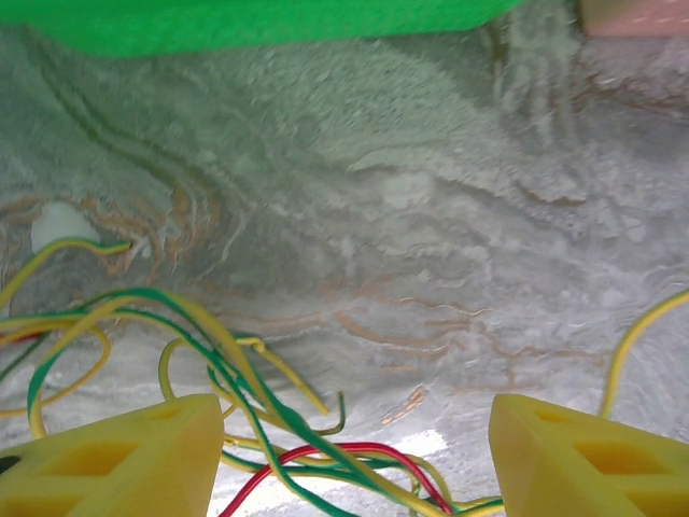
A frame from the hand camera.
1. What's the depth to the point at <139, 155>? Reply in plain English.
That's 6.1 in.
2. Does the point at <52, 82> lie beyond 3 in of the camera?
yes
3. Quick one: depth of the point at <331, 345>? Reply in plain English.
I'd estimate 6.8 in.
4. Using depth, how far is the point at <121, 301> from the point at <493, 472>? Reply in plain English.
My estimate is 6.8 in.
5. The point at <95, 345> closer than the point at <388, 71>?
yes
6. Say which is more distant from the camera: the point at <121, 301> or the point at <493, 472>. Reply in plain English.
The point at <493, 472> is deeper.
